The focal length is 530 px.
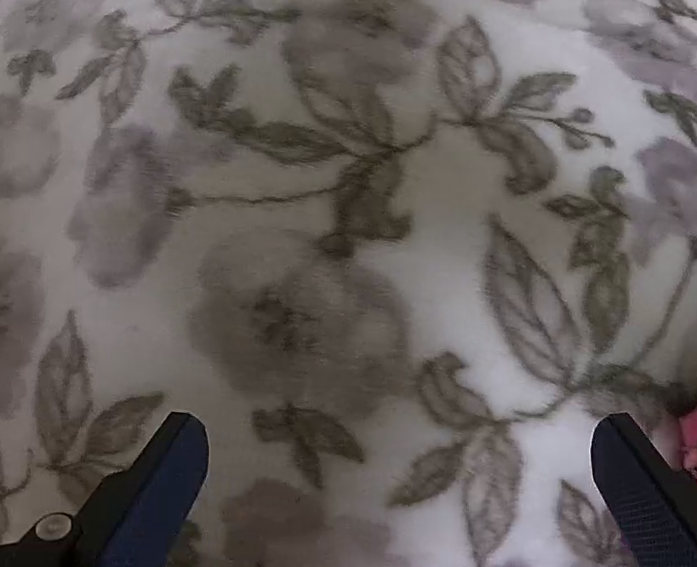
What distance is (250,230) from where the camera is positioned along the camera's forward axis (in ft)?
0.584

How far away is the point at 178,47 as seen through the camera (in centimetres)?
20.1

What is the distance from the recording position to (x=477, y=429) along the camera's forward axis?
0.158 m

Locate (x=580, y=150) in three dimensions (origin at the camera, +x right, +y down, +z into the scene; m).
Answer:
(0.087, -0.050, 0.178)

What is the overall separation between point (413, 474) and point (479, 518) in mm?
26

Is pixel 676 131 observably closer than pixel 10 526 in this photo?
No

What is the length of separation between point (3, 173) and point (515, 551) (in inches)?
9.86

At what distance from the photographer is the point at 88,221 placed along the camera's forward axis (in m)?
0.183

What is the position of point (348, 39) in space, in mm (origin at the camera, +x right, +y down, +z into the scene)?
(-1, -99, 196)

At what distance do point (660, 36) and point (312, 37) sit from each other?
0.161 meters

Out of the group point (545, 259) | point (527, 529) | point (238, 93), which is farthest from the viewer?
point (238, 93)

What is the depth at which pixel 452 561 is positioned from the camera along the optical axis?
0.484ft

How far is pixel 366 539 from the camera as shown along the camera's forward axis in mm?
151

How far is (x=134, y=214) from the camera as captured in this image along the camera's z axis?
0.597 feet

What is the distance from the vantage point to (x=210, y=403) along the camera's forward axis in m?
0.164

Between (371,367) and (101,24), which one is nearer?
(371,367)

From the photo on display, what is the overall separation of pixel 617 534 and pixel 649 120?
161 millimetres

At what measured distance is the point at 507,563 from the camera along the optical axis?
5.76 inches

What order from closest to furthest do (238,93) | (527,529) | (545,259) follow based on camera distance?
(527,529)
(545,259)
(238,93)

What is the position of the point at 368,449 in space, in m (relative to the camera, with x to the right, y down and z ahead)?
(0.006, 0.052, 0.158)

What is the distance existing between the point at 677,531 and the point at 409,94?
6.63 inches

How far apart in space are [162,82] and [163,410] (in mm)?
130
